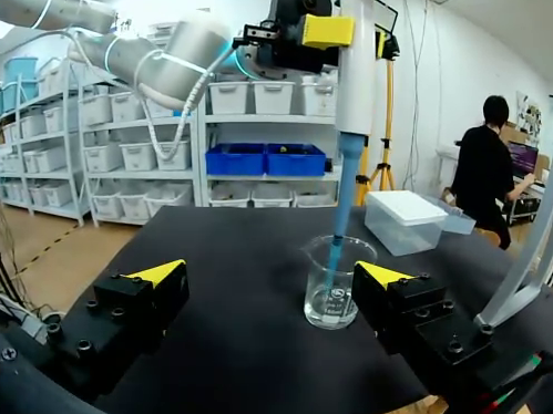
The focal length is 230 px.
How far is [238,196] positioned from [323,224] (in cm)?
157.6

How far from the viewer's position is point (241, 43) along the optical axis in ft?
0.768

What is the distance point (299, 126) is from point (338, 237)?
2.016 m

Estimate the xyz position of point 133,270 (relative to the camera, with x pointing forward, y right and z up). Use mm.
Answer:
(279, -200, -96)

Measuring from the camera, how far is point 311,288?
0.209 m

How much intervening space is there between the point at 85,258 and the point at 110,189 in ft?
2.433

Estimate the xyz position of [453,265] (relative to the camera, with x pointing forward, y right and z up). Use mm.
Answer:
(284, 279, -100)

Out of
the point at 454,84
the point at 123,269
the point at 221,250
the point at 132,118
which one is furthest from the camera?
the point at 454,84

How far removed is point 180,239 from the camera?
1.221 ft

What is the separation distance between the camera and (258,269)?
0.311 meters

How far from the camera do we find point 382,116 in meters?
1.974

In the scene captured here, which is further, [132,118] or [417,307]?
[132,118]

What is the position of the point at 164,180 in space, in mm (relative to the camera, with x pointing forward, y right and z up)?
(1850, -965, 209)

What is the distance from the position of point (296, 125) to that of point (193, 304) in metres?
2.013

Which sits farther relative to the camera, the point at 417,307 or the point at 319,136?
the point at 319,136

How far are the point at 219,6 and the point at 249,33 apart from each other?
7.389 feet

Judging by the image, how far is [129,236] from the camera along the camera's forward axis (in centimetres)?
170.6

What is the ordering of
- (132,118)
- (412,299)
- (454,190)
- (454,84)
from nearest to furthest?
(412,299) < (454,190) < (132,118) < (454,84)

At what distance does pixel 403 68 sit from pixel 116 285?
2617 millimetres

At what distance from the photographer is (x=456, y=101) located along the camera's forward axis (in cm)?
193.4

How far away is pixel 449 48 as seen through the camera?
169.2 centimetres

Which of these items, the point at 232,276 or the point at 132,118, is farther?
the point at 132,118

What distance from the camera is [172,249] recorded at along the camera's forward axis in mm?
342
